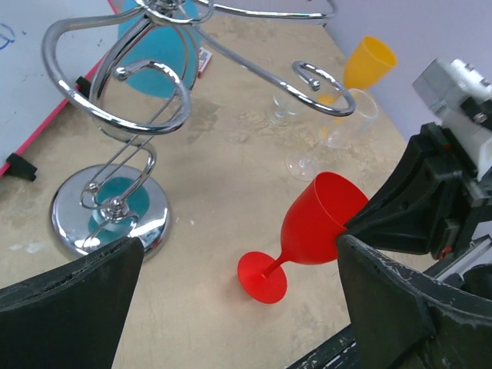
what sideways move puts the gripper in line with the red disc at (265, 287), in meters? 0.021 m to the right
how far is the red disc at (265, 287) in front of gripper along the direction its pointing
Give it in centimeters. 10.8 cm
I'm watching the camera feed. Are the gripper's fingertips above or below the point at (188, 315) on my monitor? above
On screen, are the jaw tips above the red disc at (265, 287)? yes
